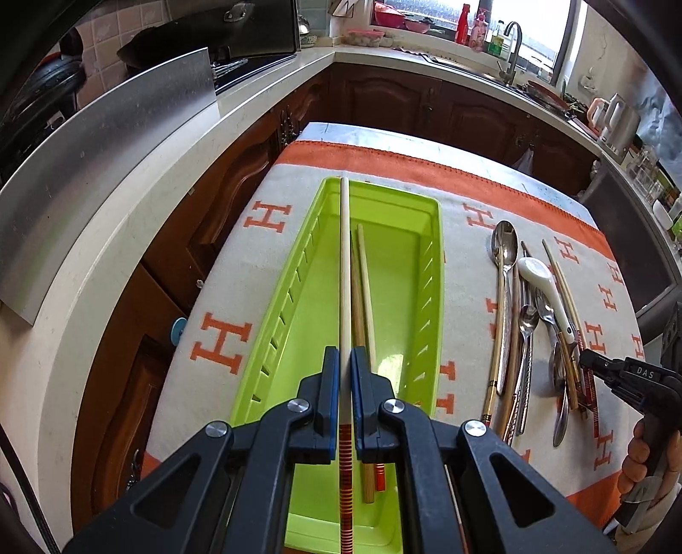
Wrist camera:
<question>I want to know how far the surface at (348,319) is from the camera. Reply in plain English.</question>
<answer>In this image, the depth of the surface at (348,319) is roughly 0.12 m.</answer>
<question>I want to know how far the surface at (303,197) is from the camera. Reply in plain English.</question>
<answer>In this image, the depth of the surface at (303,197) is roughly 0.30 m.</answer>
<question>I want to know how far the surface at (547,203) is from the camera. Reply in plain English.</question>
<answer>In this image, the depth of the surface at (547,203) is roughly 0.35 m.</answer>
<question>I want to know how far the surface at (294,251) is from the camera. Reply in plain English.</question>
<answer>In this image, the depth of the surface at (294,251) is roughly 0.19 m.</answer>
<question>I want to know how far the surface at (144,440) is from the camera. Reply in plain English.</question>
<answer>In this image, the depth of the surface at (144,440) is roughly 0.19 m.</answer>
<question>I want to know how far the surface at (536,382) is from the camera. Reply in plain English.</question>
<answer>In this image, the depth of the surface at (536,382) is roughly 0.19 m.</answer>
